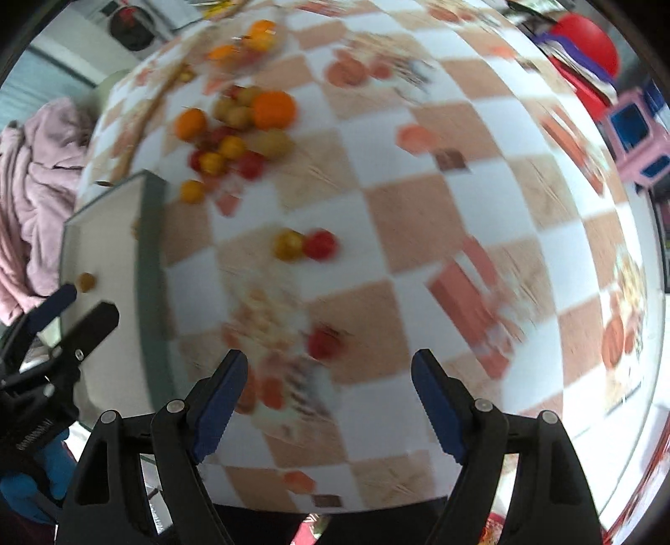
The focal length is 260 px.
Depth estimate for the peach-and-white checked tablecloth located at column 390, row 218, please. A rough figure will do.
About 17 centimetres
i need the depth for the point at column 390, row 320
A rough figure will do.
About 17 centimetres
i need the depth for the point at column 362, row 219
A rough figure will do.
About 18 centimetres
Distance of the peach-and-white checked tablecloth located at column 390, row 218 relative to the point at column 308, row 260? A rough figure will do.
About 7 centimetres
